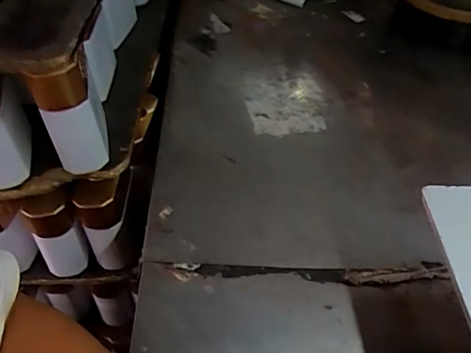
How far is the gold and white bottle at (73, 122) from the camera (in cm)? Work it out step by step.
Edges: (57, 74), (96, 171)
Real size ≈ 11.8 cm
Size in pixels = √((96 − 57)² + (171 − 74)²) = 105 px
Focal length ≈ 470 px
Distance from the camera = focal length × real size / size in pixels = 470 × 11.8 / 105 = 52.8 cm
